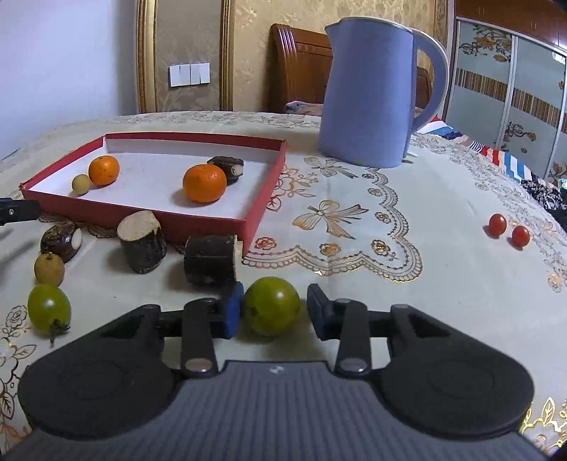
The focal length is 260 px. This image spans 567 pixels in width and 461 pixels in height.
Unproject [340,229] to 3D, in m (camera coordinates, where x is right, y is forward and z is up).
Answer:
(0.058, 0.232, -0.005)

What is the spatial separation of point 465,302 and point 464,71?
3.655 metres

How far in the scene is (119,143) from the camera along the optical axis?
0.368 metres

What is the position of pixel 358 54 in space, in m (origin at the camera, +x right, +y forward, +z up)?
(0.117, 0.306, 0.242)

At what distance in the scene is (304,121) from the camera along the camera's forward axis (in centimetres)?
57.4

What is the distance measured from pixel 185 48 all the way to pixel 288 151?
0.819 m

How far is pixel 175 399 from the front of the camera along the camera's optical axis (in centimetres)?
4.4

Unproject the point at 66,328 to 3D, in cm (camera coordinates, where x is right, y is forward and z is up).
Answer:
(-13.6, 12.1, -6.7)

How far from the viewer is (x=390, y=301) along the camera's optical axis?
0.166 metres

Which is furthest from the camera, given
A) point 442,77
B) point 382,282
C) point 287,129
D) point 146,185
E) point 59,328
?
point 287,129

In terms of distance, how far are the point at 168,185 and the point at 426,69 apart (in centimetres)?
268.8

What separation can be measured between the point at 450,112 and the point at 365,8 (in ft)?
7.295

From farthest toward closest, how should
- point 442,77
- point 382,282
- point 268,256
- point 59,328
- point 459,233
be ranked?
point 442,77, point 459,233, point 268,256, point 382,282, point 59,328

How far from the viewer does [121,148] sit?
0.371 meters

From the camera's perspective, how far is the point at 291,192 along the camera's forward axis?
28.7 centimetres

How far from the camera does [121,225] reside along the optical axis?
0.172m

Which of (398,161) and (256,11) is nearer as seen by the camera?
(398,161)

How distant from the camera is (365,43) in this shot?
0.955 feet

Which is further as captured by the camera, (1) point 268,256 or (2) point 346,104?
(2) point 346,104

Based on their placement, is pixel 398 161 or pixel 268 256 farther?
pixel 398 161

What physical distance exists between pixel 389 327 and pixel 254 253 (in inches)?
5.32

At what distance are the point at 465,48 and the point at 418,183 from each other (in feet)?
11.576

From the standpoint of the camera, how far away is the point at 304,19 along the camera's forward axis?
1087mm
